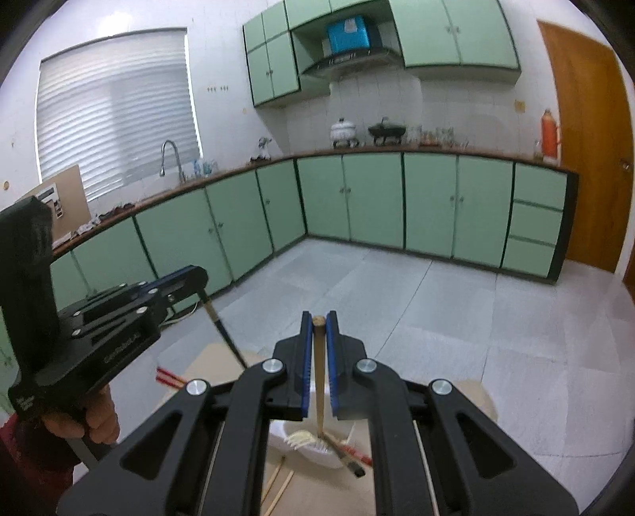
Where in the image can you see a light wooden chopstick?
[318,377]

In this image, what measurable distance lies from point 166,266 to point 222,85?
1.708 metres

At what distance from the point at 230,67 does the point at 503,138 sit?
8.061 ft

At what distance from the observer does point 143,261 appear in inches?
44.74

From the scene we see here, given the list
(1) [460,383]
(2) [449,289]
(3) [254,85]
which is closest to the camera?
(1) [460,383]

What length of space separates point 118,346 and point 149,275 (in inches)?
55.86

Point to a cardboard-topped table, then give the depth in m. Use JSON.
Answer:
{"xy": [206, 361], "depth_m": 0.446}

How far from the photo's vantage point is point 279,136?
2.372 m

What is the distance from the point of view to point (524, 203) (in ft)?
3.322

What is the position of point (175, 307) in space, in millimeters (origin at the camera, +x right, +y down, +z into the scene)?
(-924, 307, 1349)

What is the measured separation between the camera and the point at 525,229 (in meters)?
1.069

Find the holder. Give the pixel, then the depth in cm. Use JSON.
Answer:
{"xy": [314, 461], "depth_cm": 24.9}

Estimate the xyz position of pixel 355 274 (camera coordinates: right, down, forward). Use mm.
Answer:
(238, 99, 1608)

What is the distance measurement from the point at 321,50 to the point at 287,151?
1203 millimetres

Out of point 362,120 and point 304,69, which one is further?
point 362,120

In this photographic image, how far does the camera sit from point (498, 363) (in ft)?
2.550

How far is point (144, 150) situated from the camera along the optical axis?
53.56 inches

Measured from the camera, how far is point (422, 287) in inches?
53.78

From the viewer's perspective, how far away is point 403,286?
4.629 feet
